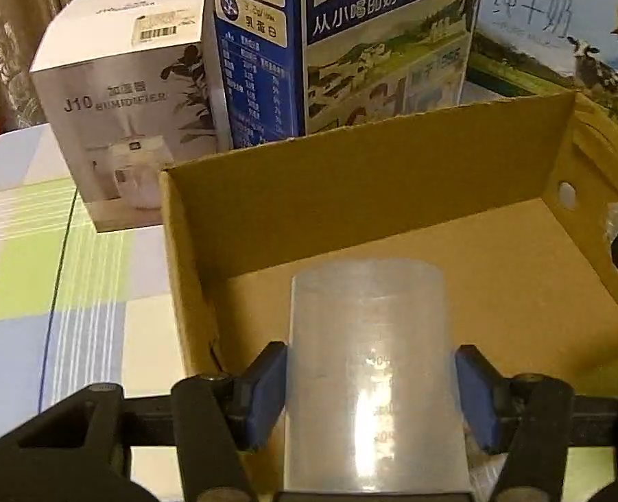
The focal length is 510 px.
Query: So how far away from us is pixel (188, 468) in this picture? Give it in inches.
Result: 3 inches.
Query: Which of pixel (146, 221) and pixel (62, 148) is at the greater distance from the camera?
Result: Pixel (146, 221).
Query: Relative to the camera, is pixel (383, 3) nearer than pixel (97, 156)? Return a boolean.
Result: True
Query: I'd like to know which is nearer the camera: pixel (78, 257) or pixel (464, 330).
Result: Pixel (464, 330).
